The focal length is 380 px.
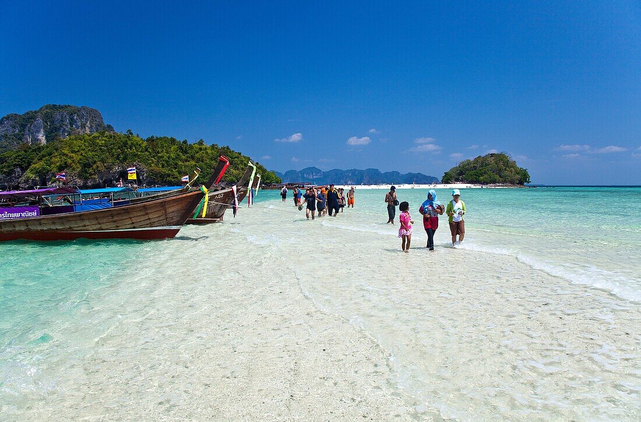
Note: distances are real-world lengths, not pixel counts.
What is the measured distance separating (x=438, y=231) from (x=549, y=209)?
1869cm

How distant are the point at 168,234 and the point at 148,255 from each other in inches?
128

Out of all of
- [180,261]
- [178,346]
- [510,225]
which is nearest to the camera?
[178,346]

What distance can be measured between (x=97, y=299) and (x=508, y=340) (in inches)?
242

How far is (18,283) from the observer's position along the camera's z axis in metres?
7.67

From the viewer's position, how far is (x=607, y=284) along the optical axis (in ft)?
21.1

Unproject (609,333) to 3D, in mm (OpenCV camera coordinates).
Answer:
(3309, 1409, 4324)

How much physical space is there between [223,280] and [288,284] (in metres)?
1.37

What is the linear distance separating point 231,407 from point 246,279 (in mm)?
4363

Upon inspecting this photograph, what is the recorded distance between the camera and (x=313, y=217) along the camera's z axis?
1964 cm

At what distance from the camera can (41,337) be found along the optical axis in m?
4.70

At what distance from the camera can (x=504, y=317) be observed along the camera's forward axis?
4918 mm

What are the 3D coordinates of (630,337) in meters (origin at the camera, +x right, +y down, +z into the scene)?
(3.46, 1.41, 4.21)

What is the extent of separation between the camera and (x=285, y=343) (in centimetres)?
429

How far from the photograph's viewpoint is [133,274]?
807 centimetres

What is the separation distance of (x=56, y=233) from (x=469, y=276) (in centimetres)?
1360

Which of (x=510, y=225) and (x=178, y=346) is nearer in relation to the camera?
(x=178, y=346)

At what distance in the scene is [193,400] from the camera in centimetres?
319

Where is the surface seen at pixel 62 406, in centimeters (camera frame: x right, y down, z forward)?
(-217, 165, 317)

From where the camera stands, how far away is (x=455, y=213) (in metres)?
9.92

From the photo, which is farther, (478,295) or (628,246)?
(628,246)

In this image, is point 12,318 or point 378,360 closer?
point 378,360

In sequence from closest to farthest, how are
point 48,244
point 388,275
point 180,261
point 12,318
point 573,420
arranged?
point 573,420 → point 12,318 → point 388,275 → point 180,261 → point 48,244
